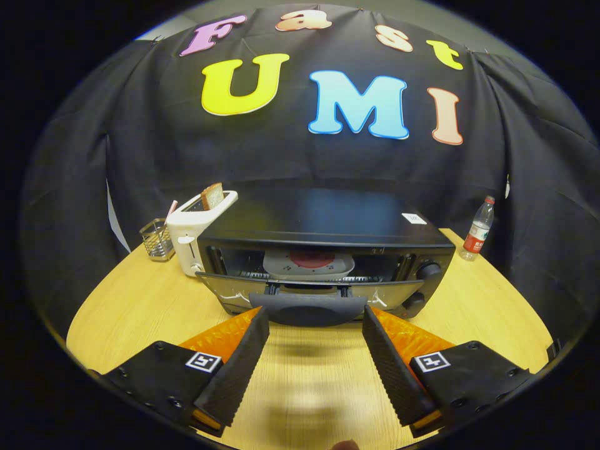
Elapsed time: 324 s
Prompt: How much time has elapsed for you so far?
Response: 324 seconds have elapsed so far.

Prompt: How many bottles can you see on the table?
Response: One bottle.

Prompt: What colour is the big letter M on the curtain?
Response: The letter M is blue.

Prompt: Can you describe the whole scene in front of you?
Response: A black toaster oven with its door partly open sits on a wooden table, with a plate-like item inside it. A white toaster holding bread and a mesh holder are to its left, and a bottle stands to its right. Behind the table, a black curtain carries colourful letters spelling 'Fast UMI', and my two gripper jaws reach in from below.

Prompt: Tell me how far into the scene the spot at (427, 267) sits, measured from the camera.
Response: 0.212 m

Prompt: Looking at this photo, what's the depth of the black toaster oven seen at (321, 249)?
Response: 0.217 m

